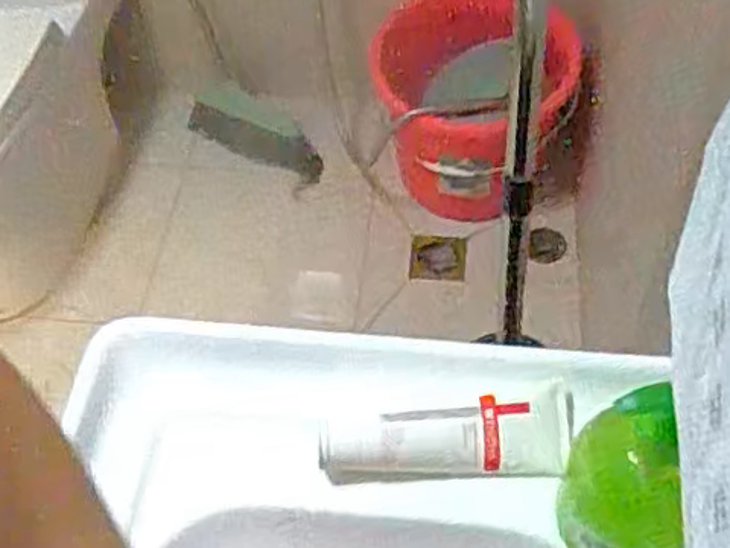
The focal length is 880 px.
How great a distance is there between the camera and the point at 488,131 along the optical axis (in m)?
1.722

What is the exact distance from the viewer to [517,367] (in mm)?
603

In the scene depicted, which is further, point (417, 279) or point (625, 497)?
point (417, 279)

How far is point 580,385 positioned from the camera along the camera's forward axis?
0.603m

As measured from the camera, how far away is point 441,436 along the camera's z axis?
1.879ft

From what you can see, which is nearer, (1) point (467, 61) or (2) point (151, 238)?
(1) point (467, 61)

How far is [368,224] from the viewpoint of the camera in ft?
6.605

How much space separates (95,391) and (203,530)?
0.405 feet

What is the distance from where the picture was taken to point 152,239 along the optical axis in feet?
7.056

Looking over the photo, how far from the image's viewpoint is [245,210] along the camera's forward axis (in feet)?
6.921

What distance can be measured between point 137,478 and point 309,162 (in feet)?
4.744

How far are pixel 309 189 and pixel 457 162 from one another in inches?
14.99

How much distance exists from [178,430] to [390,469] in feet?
0.490

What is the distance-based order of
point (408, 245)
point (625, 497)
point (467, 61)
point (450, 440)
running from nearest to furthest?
point (625, 497) → point (450, 440) → point (467, 61) → point (408, 245)

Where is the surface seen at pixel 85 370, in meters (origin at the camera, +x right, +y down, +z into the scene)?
(-0.196, 0.068, 0.613)

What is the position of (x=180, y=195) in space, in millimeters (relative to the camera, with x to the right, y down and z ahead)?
(-449, -190, 2121)

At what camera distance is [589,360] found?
0.596m

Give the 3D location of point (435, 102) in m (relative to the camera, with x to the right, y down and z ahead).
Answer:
(0.138, -0.334, 1.715)

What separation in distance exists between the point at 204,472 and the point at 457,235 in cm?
138.8

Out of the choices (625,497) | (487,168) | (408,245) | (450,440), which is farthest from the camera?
(408,245)

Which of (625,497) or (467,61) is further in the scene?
(467,61)

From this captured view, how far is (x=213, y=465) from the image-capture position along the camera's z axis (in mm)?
595

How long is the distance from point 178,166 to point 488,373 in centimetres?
160.9
